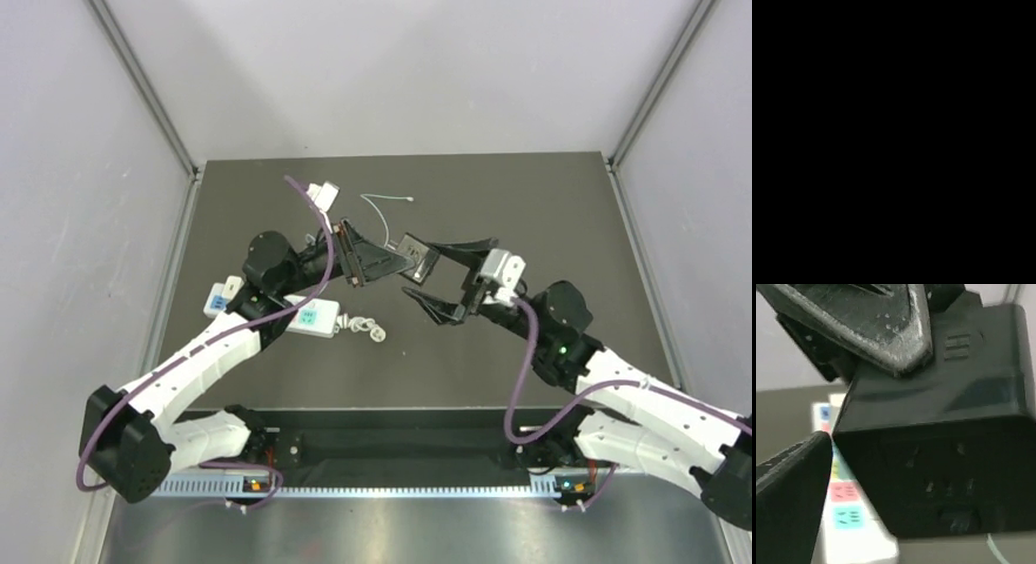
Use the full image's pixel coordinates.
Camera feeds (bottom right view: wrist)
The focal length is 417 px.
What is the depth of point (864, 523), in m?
0.49
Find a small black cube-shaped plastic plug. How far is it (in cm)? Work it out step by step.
Pixel: (950, 434)
Endpoints: (834, 430), (1035, 407)
Span in pixels = sqrt((1035 - 834)**2 + (430 - 407)**2) = 202 px
True span ~ 5.6 cm
Distance = focal length * true span / span in pixels = 417 * 5.6 / 202 = 11.6 cm
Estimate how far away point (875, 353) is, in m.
0.13
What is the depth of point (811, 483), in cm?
12.2
